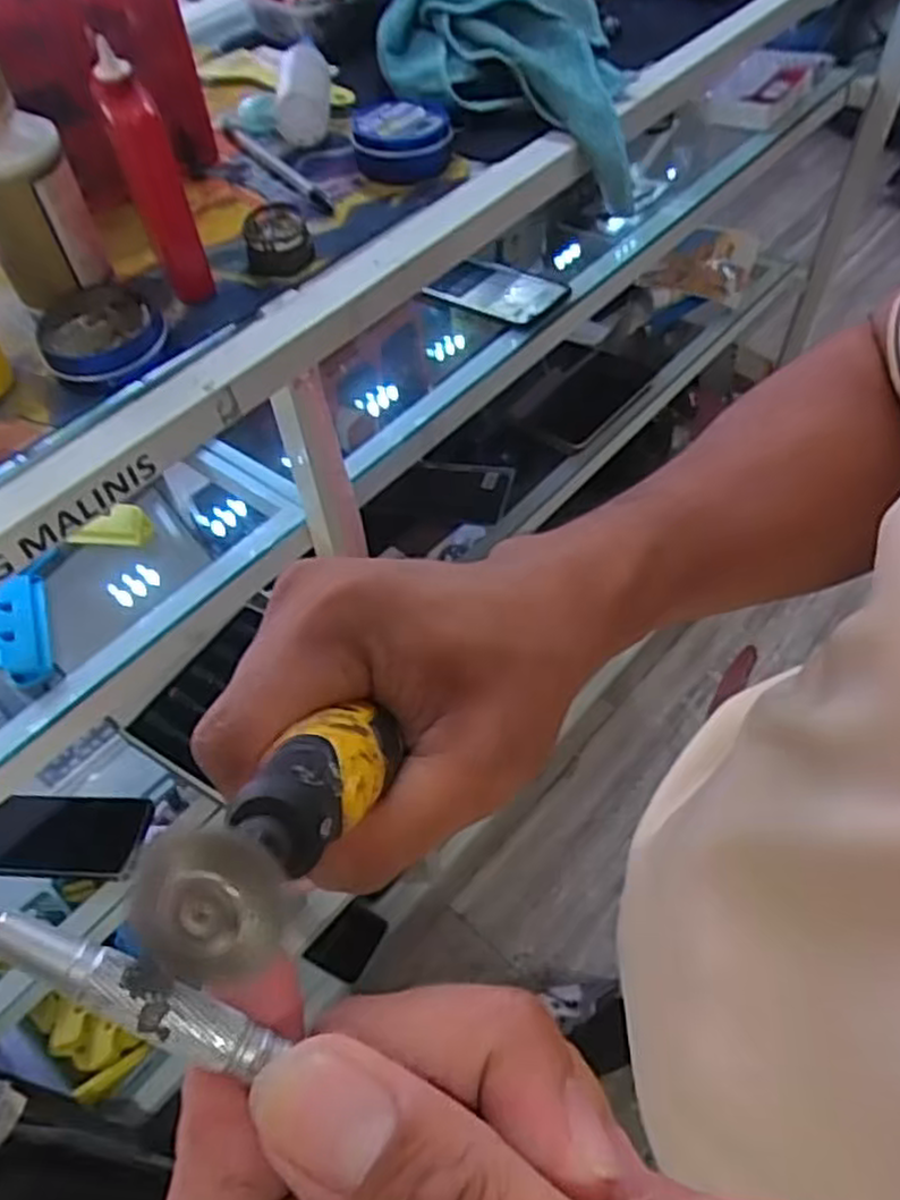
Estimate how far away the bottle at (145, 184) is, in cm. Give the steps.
Edge pixels: (98, 33), (200, 303)
Real size ≈ 14.7 cm
Size in the image = √((200 - 98)² + (303 - 33)²) = 289 px
Focal length ≈ 820 px
Distance = focal length · real size / size in the image = 820 · 14.7 / 289 = 41.7 cm
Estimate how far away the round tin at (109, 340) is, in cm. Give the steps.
Edge pixels: (35, 333), (167, 333)
Real size ≈ 6.8 cm
Size in the image = 167 - 35 = 132 px
Distance = focal length · real size / size in the image = 820 · 6.8 / 132 = 42.2 cm
